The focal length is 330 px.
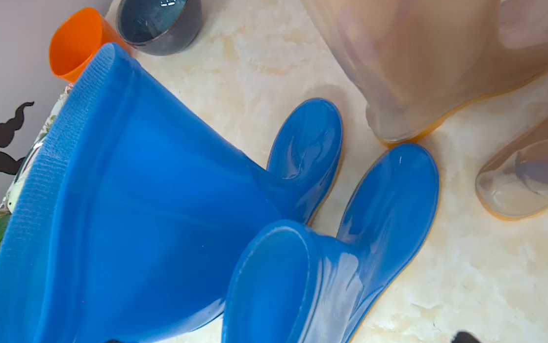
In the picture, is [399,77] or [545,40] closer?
[399,77]

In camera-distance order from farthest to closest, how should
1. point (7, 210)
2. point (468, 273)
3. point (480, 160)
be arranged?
point (7, 210), point (480, 160), point (468, 273)

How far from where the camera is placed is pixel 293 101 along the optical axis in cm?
45.1

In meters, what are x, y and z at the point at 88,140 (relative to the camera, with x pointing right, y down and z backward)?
(-0.101, -0.016, -0.184)

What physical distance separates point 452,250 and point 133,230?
0.30m

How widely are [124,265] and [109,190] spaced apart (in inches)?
1.71

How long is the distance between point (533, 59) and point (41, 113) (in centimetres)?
81.2

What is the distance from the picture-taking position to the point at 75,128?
18.8cm

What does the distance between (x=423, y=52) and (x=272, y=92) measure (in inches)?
9.84

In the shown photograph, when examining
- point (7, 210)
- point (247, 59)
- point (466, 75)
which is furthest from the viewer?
point (7, 210)

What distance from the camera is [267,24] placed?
50.2 cm

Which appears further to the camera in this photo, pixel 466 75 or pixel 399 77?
pixel 466 75

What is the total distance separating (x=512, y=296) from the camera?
0.30m

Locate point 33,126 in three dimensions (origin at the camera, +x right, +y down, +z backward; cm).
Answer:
(-47.9, -8.4, -68.0)

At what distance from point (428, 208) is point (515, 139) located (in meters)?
0.12

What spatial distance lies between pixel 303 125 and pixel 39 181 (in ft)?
0.91

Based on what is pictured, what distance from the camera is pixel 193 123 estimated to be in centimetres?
24.2

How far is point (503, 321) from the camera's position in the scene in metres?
0.30

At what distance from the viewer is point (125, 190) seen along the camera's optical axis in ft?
0.67

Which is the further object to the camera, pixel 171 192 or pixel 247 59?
pixel 247 59

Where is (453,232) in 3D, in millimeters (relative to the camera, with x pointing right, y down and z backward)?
(188, 59, -337)

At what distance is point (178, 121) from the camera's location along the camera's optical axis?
0.23 m

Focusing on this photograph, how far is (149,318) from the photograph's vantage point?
22.2cm
